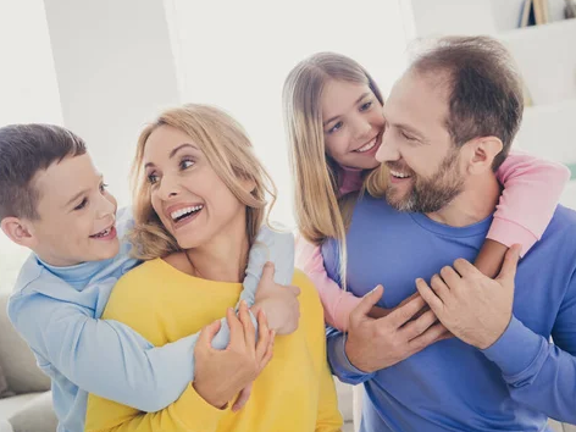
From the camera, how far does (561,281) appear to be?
1.29 meters

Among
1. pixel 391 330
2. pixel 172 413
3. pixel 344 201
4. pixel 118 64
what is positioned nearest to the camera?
pixel 172 413

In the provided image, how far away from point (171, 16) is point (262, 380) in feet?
11.8

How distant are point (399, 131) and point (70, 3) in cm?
352

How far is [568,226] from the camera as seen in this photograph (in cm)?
131

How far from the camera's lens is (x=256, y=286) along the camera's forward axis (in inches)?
49.5

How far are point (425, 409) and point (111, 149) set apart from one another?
3.25m

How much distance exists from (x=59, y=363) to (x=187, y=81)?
348 cm

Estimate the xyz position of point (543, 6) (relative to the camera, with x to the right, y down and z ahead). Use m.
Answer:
(1.68, -1.37, 3.99)

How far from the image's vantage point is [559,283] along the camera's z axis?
1.29 meters

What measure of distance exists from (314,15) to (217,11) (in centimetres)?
70

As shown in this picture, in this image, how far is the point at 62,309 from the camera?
1141mm

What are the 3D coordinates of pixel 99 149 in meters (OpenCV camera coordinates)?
(-1.26, -0.45, 4.14)

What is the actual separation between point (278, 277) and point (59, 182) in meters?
0.48

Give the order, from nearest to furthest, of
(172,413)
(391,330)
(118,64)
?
(172,413) → (391,330) → (118,64)

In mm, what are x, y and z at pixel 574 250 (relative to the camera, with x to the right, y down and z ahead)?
(608, 74, 1293)

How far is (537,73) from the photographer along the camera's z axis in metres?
4.13

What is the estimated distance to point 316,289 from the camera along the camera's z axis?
4.69 ft

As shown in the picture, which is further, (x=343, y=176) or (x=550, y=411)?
(x=343, y=176)

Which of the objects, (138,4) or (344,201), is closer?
(344,201)

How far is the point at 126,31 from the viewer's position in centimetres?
415

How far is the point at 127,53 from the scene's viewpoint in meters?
4.15

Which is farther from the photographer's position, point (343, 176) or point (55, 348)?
point (343, 176)
